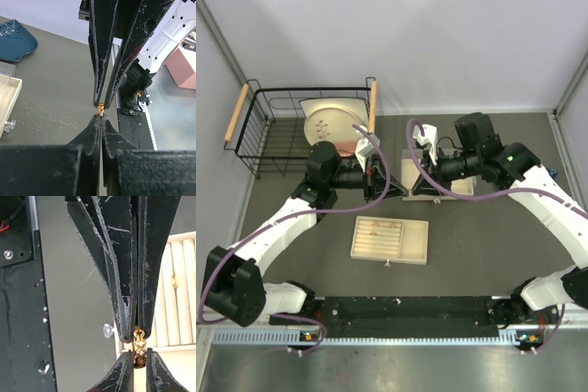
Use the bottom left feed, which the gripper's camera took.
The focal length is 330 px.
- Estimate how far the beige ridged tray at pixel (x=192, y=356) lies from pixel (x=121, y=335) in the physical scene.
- roughly 27.6 centimetres
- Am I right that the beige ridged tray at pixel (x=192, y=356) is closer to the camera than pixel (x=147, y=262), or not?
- no
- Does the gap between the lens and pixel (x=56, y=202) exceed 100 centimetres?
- no
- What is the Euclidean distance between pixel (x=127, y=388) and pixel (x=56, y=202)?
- roughly 47.3 centimetres
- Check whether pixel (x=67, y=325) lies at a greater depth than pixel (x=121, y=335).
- yes
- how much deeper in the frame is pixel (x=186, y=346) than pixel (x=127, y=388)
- roughly 29.1 centimetres
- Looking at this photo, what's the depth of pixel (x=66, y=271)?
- roughly 49.9 centimetres
